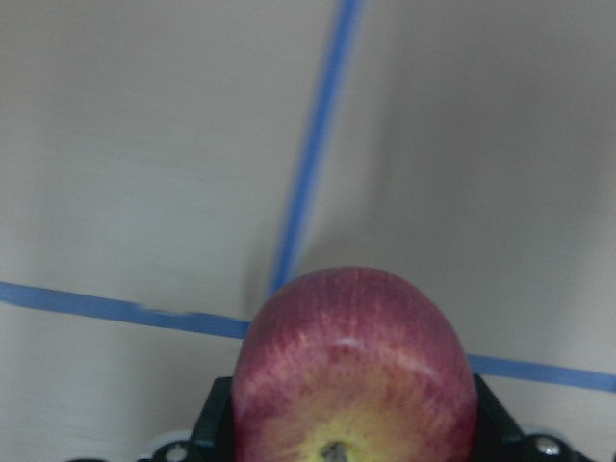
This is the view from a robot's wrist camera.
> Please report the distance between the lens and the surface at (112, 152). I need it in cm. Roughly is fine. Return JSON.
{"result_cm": 20}
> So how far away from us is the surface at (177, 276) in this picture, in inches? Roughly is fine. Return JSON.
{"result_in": 8}
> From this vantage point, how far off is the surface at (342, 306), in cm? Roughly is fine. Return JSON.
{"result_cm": 14}
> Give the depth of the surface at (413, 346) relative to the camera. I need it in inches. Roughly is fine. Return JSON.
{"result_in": 5}
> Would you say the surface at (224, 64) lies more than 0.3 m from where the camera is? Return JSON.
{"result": false}
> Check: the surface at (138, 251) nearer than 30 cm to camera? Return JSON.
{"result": true}
